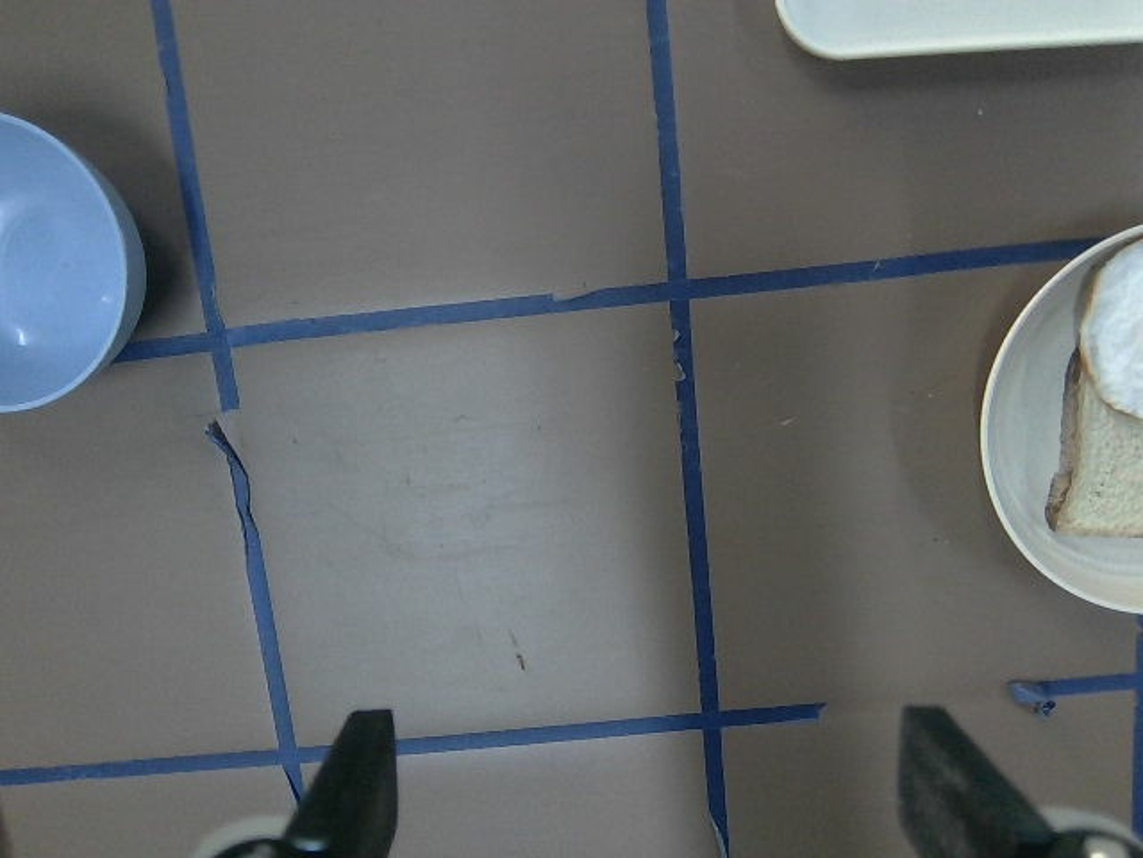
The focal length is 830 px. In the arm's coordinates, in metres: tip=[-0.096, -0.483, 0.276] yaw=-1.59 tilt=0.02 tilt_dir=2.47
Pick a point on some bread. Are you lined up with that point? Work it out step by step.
Bread: at (1097, 483)
Spot straight below the gripper: (608, 472)
Offset right in the picture ≈ 0.248 m
Offset up in the picture ≈ -0.008 m
Picture right, in the arm's axes = (cos(yaw), sin(yaw)) = (cos(-1.59), sin(-1.59)) = (-0.019, -1.000)
Picture up, in the arm's axes = (-sin(yaw), cos(yaw)) = (1.000, -0.019)
Move = offset right · picture right + offset up · picture up = 0.248 · (-0.019, -1.000) + (-0.008) · (1.000, -0.019) = (-0.013, -0.248) m
New position = tip + move = (-0.096, -0.483) + (-0.013, -0.248) = (-0.109, -0.731) m
Distance to move = √((-0.013)² + (-0.248)²) = 0.248 m
Lined up (within 0.02 m)? 0.248 ≥ 0.02, so no
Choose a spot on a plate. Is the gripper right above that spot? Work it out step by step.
Plate: at (1093, 567)
Spot straight below the gripper: (608, 472)
Offset right in the picture ≈ 0.254 m
Offset up in the picture ≈ -0.055 m
Picture right, in the arm's axes = (cos(yaw), sin(yaw)) = (cos(-1.59), sin(-1.59)) = (-0.019, -1.000)
Picture up, in the arm's axes = (-sin(yaw), cos(yaw)) = (1.000, -0.019)
Move = offset right · picture right + offset up · picture up = 0.254 · (-0.019, -1.000) + (-0.055) · (1.000, -0.019) = (-0.060, -0.253) m
New position = tip + move = (-0.096, -0.483) + (-0.060, -0.253) = (-0.156, -0.736) m
Distance to move = √((-0.060)² + (-0.253)²) = 0.260 m
Lined up (within 0.02 m)? 0.260 ≥ 0.02, so no
